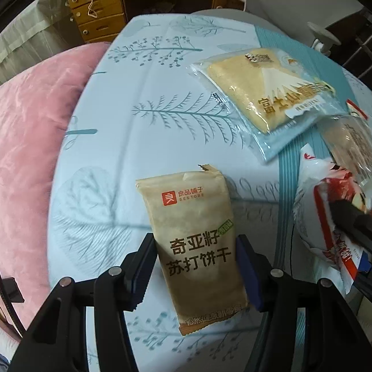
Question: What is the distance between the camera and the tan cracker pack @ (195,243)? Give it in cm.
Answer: 11.1 centimetres.

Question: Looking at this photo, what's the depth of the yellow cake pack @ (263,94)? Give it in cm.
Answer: 13.9 centimetres.

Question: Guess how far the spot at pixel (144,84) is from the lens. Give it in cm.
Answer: 17.0 centimetres.

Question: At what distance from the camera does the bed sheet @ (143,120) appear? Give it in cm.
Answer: 16.1 centimetres.

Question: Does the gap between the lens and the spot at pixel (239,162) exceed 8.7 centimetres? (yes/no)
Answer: Yes.

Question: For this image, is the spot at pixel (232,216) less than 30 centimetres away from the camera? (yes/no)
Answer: Yes.

